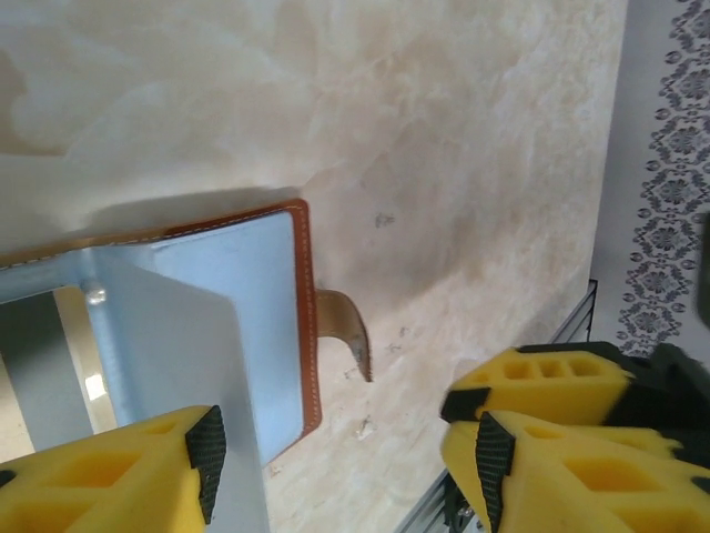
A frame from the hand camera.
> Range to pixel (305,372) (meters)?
0.180
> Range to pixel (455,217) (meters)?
0.267
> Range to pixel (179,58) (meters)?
0.125
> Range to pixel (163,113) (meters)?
0.125
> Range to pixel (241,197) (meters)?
0.150
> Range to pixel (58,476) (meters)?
0.065
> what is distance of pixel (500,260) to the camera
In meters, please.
0.335
